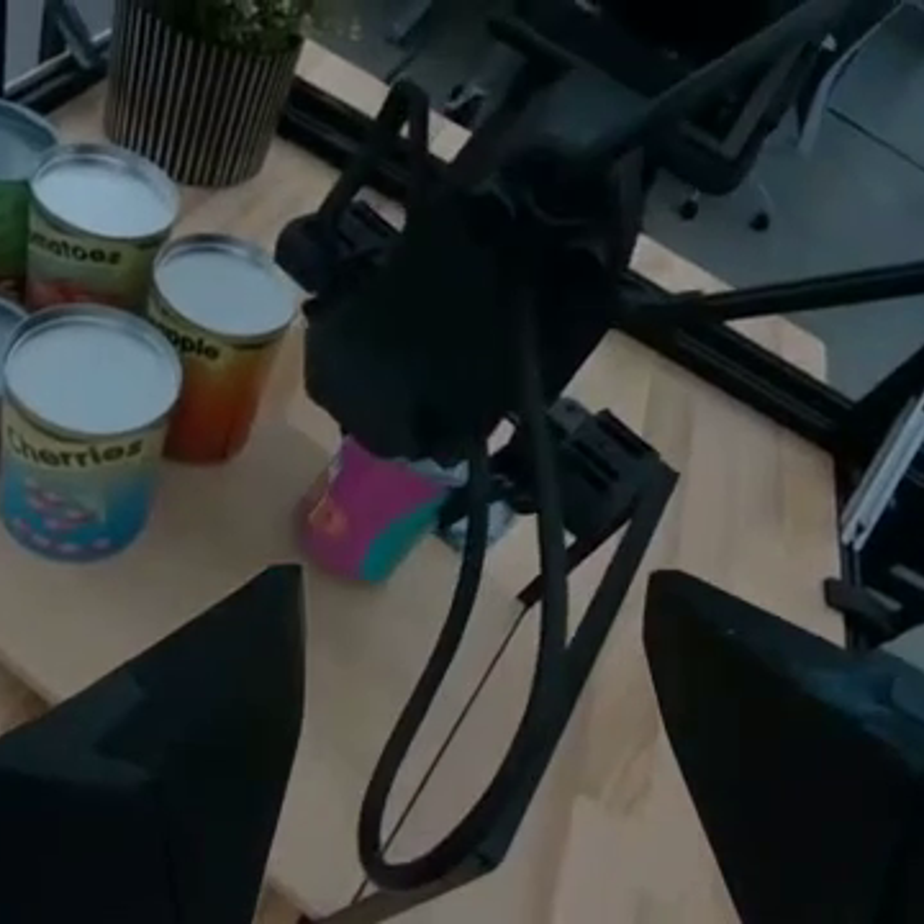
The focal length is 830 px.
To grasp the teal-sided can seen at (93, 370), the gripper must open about 2in.
